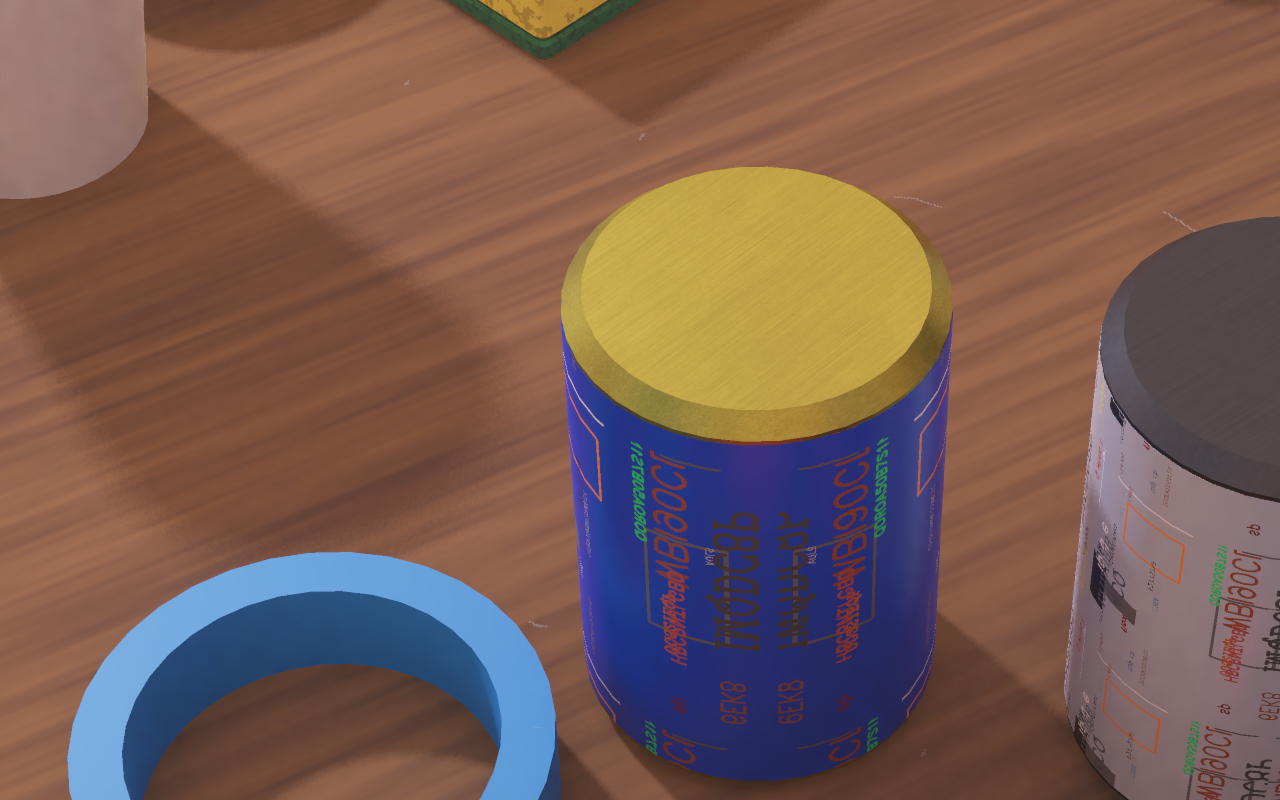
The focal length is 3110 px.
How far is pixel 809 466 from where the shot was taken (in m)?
0.567

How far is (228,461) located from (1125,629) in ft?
0.720

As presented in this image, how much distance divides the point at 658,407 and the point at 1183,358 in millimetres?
96

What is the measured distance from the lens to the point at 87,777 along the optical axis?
61.6cm

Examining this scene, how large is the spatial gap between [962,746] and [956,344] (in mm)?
118

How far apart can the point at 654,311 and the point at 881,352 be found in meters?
0.043

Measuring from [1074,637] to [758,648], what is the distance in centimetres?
6.9

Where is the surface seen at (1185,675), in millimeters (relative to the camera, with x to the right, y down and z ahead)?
(104, 52, 590)

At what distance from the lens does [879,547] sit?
1.947 ft

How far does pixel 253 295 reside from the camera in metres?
0.745

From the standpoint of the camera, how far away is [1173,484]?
0.559m

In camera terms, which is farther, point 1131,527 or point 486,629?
point 486,629

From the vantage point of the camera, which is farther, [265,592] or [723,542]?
[265,592]

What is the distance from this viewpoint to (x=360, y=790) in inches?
25.26

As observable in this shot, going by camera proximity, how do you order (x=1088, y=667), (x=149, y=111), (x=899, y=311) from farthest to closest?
1. (x=149, y=111)
2. (x=1088, y=667)
3. (x=899, y=311)

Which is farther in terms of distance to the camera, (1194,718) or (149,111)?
(149,111)

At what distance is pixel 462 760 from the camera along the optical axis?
0.646m

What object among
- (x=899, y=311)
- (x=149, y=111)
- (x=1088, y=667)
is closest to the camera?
(x=899, y=311)

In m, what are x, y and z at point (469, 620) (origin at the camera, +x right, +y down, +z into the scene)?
(-0.035, 0.045, 0.641)

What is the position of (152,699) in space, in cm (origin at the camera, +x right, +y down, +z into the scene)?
(-10.0, 6.1, 63.8)

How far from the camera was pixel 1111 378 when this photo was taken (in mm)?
568

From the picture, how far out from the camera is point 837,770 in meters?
0.641

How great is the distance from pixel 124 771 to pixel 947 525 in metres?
0.189
